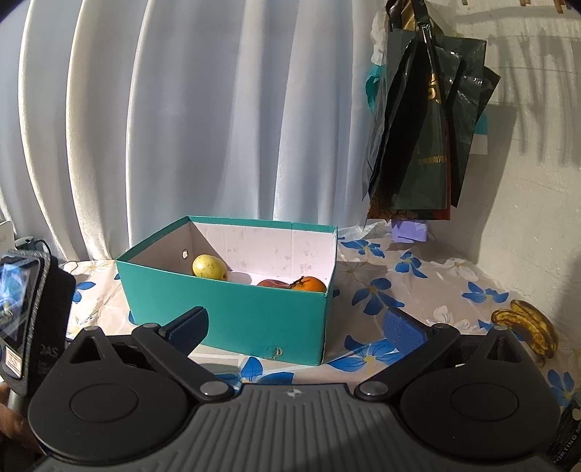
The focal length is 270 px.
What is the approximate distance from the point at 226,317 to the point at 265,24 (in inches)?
22.71

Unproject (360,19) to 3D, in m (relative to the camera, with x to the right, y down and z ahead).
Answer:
(0.155, -0.529, 0.457)

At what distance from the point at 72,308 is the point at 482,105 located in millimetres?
803

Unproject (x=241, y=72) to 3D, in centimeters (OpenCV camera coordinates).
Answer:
(-11.2, -36.6, 48.4)

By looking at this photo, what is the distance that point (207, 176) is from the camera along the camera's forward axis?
56.3 centimetres

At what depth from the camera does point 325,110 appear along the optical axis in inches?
21.70

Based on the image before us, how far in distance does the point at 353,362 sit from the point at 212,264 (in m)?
0.269

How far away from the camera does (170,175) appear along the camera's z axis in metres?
0.523

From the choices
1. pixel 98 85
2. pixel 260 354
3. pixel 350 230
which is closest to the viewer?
pixel 260 354

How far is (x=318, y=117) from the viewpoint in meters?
0.556

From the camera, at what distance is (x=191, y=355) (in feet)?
1.021

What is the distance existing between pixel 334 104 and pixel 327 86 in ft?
0.146

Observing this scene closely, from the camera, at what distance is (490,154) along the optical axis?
44.8 cm

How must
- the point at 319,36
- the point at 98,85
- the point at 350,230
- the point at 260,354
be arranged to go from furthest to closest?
the point at 350,230, the point at 319,36, the point at 98,85, the point at 260,354

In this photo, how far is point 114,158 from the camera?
460 mm

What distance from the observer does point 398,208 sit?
471mm

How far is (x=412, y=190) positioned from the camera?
0.432 metres

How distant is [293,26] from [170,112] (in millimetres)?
334

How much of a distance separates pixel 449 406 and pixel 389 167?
461mm

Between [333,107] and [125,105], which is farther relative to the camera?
[333,107]

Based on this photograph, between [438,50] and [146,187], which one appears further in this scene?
[146,187]

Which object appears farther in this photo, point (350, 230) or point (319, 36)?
point (350, 230)

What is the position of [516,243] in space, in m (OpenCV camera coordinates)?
(0.458, -0.002, 0.419)
